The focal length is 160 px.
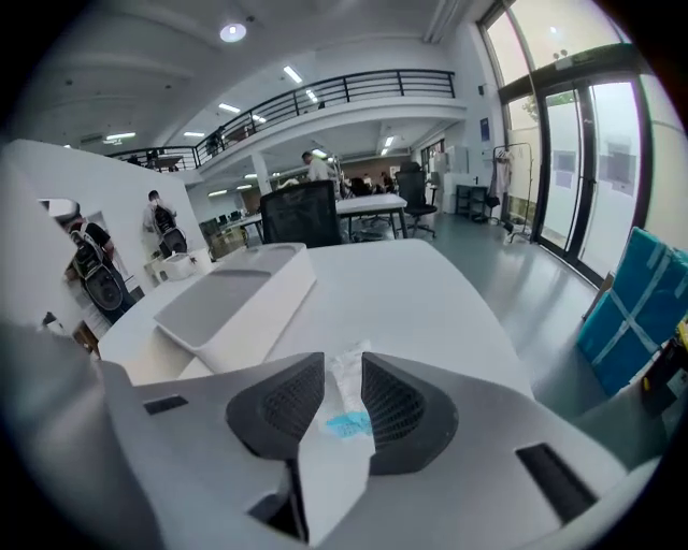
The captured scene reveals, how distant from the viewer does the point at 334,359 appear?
182 millimetres

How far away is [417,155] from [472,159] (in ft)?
8.361

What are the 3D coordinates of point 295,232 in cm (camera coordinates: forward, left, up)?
(92.8, 28.3, 24.8)

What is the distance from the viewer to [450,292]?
0.820 feet

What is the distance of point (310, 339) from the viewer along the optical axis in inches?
8.71

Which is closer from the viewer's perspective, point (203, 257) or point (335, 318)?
point (335, 318)

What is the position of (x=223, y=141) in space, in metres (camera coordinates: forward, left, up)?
(3.445, 3.680, 4.104)

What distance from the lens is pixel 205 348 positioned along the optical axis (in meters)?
0.128

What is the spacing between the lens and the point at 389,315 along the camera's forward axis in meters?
0.236

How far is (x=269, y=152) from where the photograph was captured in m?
3.848

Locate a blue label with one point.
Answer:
[348,425]

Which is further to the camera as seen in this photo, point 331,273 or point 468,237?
point 468,237

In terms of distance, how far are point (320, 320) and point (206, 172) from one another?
21.230 feet

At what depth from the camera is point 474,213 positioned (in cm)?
282.7

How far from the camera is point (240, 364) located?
164 mm

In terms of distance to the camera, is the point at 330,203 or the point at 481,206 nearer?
the point at 330,203

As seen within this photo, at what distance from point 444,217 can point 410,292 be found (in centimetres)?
394.7

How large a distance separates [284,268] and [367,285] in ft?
0.516
